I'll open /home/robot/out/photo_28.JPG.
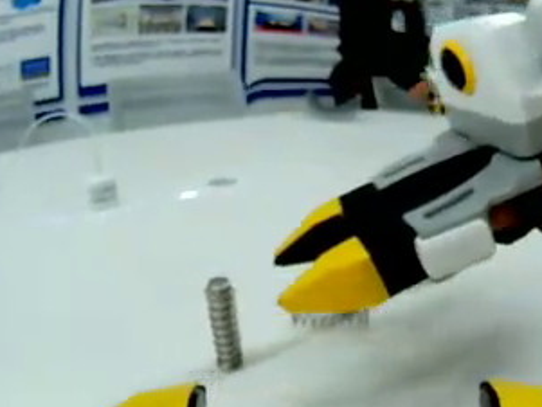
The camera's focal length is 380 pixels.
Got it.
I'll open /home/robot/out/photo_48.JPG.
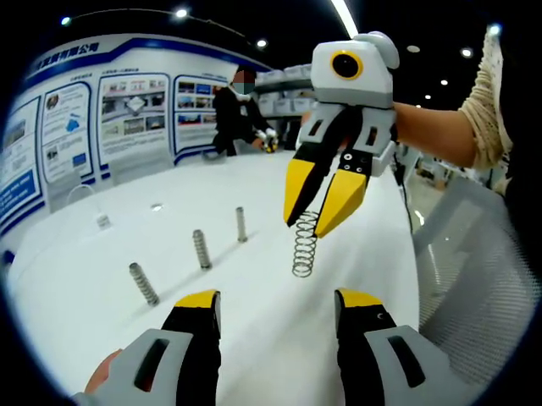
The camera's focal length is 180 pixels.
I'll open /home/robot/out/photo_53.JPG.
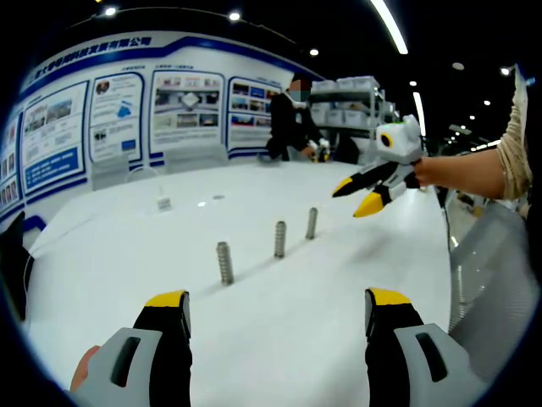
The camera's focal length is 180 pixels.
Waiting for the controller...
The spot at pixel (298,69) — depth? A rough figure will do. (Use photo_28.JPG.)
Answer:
roughly 2.5 meters
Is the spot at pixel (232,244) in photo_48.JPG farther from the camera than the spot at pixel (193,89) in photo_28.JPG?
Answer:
no
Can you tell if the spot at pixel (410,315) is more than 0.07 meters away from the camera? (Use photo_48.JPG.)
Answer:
yes
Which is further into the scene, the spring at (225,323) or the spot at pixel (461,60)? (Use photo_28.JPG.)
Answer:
the spring at (225,323)
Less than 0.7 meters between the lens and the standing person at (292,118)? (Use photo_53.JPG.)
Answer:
no
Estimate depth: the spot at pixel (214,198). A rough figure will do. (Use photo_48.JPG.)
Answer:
roughly 0.5 meters
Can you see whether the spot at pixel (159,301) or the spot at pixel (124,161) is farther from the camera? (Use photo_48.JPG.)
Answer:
the spot at pixel (124,161)
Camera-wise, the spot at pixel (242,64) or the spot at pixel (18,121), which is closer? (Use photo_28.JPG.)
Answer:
the spot at pixel (18,121)
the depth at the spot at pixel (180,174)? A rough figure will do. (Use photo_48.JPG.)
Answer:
roughly 0.8 meters
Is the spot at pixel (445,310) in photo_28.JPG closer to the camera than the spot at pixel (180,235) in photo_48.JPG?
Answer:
yes
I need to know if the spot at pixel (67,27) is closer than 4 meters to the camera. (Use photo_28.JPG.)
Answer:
yes
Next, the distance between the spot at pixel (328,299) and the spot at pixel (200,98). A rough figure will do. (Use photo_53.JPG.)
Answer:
roughly 2.3 meters
